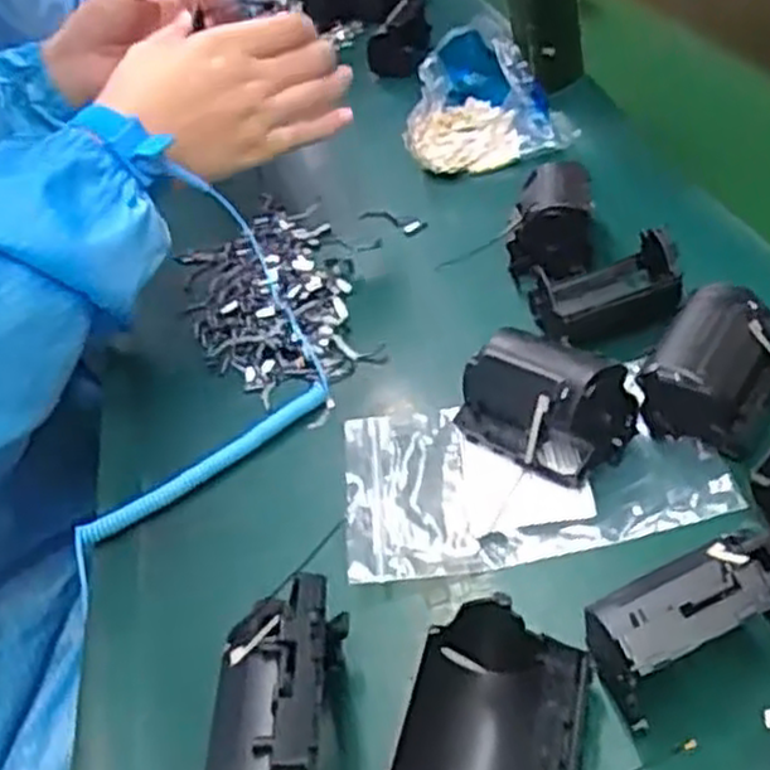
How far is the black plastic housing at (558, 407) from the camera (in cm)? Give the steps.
Edges: (463, 374), (637, 432)
Actual span ≈ 7.9 cm
Span in pixels = √((637 - 463)² + (432 - 374)²) = 183 px
Focal length ≈ 910 px
Distance from the camera = focal length × actual span / span in pixels = 910 × 7.9 / 183 = 39.3 cm
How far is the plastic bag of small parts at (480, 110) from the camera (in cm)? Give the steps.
Edges: (404, 131), (578, 131)
Actual span ≈ 12.1 cm
Span in pixels = 578 - 404 = 174 px
Distance from the camera = focal length × actual span / span in pixels = 910 × 12.1 / 174 = 63.3 cm
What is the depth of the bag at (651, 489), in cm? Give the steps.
Edges: (344, 515), (735, 479)
Actual span ≈ 16.7 cm
Span in pixels = √((735 - 344)² + (515 - 479)²) = 393 px
Distance from the camera = focal length × actual span / span in pixels = 910 × 16.7 / 393 = 38.7 cm
